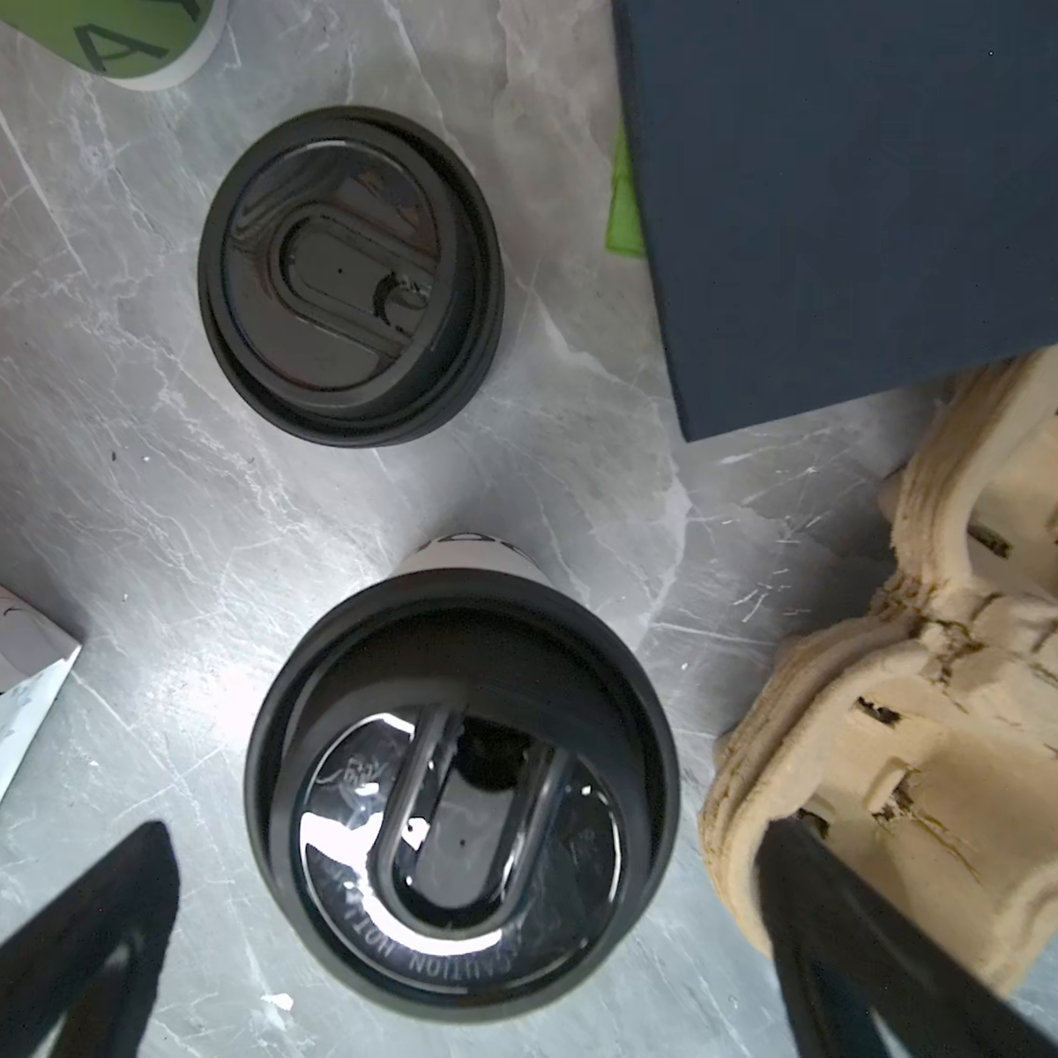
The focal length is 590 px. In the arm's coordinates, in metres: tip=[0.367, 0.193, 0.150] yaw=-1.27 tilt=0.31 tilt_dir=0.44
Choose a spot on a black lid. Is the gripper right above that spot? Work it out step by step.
Black lid: at (465, 777)
Where the gripper would land: (462, 800)
Offset right in the picture ≈ 0.000 m
Offset up in the picture ≈ 0.004 m
Picture right, in the arm's axes = (cos(yaw), sin(yaw)) = (cos(-1.27), sin(-1.27)) = (0.296, -0.955)
Picture up, in the arm's axes = (-sin(yaw), cos(yaw)) = (0.955, 0.296)
Move = offset right × picture right + offset up × picture up = 0.000 × (0.296, -0.955) + 0.004 × (0.955, 0.296) = (0.004, 0.001) m
New position = tip + move = (0.367, 0.193) + (0.004, 0.001) = (0.371, 0.194) m
Length of the move = √(0.004² + 0.001²) = 0.004 m
Lined up (within 0.02 m)? 0.004 < 0.02, so yes
